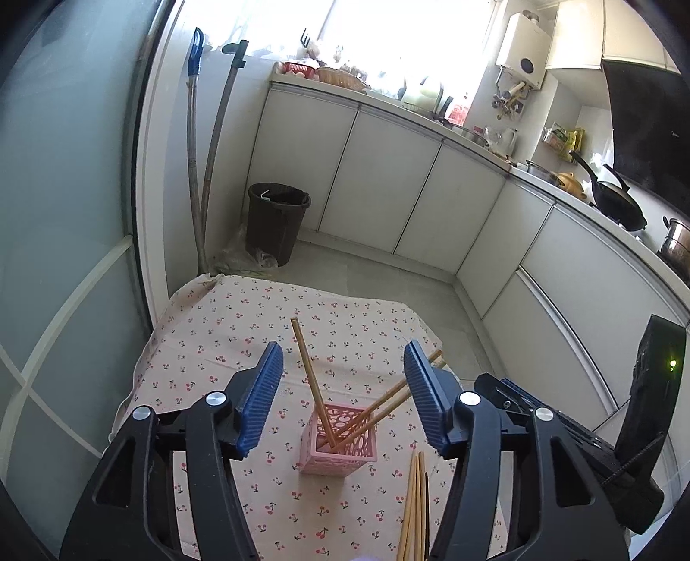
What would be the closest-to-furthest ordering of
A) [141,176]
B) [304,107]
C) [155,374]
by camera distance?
[141,176]
[155,374]
[304,107]

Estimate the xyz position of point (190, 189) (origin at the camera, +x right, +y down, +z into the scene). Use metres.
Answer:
(-0.323, -0.194, 0.465)

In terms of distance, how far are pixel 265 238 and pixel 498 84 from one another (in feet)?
5.752

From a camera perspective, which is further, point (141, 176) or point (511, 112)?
point (511, 112)

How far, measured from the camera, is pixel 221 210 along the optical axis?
0.932 metres

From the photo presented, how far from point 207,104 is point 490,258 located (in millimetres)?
1286

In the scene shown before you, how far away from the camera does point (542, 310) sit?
2.530 feet

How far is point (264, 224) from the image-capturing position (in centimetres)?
96.2

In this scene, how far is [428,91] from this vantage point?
47.40 inches

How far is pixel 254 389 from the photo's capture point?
8.7 centimetres

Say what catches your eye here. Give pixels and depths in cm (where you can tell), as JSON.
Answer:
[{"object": "dark bin", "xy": [278, 220], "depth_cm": 95.1}, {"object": "cherry-print tablecloth", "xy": [242, 328], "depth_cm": 46.3}, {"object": "pink lattice holder", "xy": [339, 449], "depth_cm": 28.8}, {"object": "frosted glass door", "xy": [65, 216]}]

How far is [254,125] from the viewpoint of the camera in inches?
36.63

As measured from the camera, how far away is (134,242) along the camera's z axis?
289 millimetres

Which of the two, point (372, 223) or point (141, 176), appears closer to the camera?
point (141, 176)

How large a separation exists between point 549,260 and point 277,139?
121.4 centimetres

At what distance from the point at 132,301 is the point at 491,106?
2037 mm

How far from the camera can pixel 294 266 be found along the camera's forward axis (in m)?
1.157

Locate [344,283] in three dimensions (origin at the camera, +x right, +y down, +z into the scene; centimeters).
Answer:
(-0.2, 0.9, 117.5)
